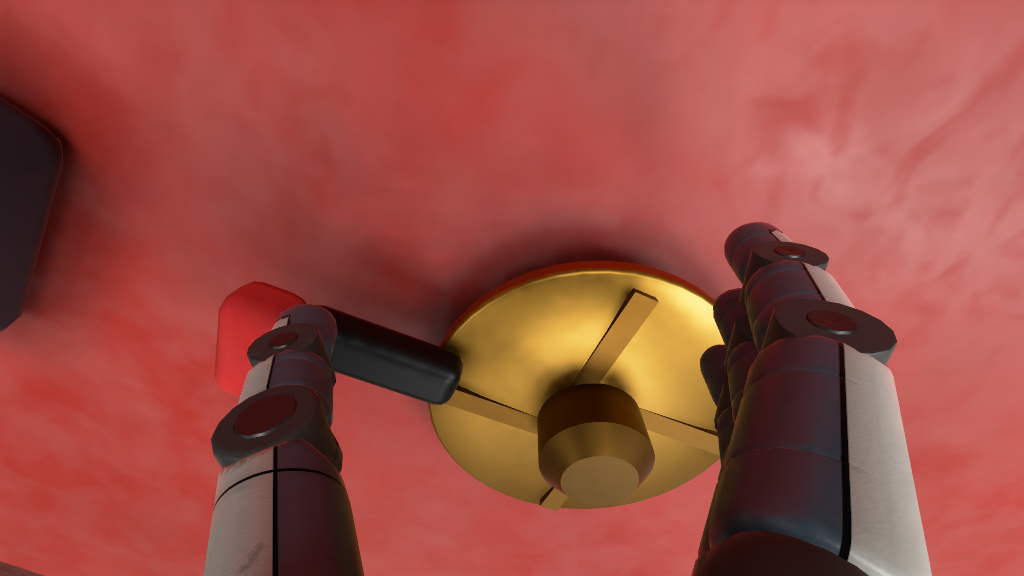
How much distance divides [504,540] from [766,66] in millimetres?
364

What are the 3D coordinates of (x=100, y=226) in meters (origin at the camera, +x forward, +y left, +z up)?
(0.196, 0.212, 0.032)

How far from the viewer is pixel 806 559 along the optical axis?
1.41 inches

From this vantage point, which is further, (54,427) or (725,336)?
(54,427)

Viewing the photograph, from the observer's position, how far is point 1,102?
158mm

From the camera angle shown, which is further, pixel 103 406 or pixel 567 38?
pixel 103 406

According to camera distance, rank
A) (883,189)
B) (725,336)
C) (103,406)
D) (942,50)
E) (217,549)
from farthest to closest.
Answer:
(103,406) → (883,189) → (942,50) → (725,336) → (217,549)

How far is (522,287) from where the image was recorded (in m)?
0.175

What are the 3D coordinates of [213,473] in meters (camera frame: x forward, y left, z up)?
(0.291, 0.229, -0.142)

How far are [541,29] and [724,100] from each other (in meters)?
0.081

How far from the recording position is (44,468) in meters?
0.295

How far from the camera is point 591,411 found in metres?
0.177

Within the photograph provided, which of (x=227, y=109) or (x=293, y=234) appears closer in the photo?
(x=227, y=109)

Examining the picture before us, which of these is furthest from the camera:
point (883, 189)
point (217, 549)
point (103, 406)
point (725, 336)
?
point (103, 406)

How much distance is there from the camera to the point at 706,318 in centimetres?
17.9

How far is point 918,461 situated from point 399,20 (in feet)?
1.335

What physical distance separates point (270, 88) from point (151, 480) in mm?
326

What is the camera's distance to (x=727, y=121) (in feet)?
0.534

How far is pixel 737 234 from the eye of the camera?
11.5cm

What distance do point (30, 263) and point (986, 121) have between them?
450mm

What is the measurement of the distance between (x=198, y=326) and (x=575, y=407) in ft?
0.730

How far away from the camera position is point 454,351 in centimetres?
19.3

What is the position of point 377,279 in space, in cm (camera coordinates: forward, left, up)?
(20.5, 7.3, 0.5)
